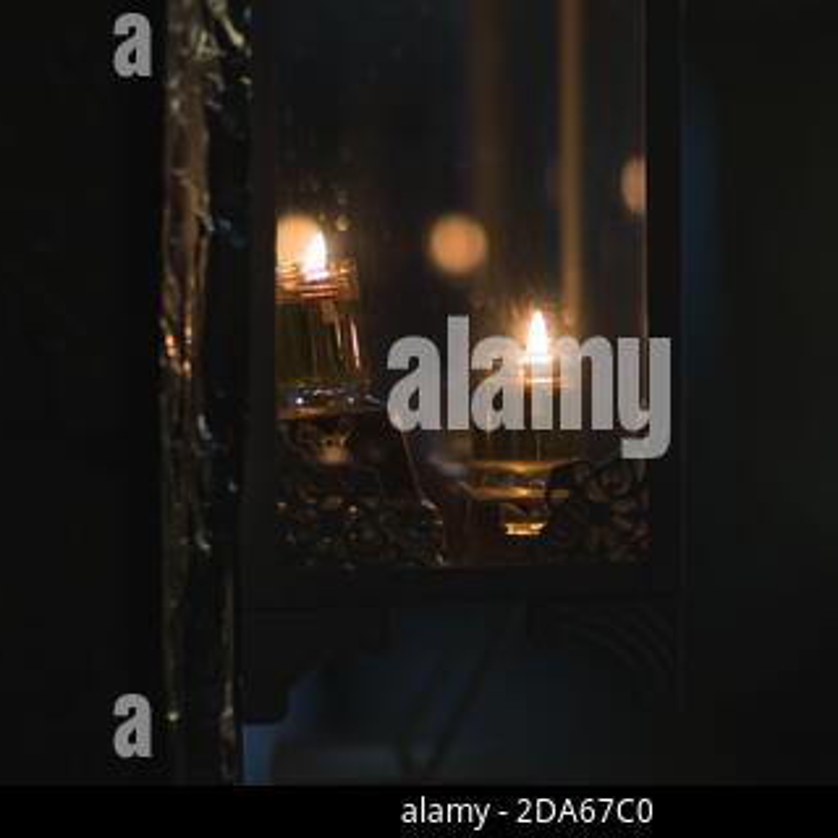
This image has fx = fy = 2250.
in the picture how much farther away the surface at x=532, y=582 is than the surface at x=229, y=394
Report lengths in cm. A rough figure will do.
Around 12 cm.

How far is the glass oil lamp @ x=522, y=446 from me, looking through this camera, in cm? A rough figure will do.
Around 75 cm.

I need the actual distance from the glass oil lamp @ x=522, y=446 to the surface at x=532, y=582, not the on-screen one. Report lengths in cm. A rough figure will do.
Around 5 cm.

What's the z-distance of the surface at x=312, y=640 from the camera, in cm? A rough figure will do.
Around 74 cm.

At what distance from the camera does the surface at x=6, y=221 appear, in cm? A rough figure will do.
Around 60 cm.

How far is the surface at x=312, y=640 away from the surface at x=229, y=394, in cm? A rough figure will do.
Around 14 cm.

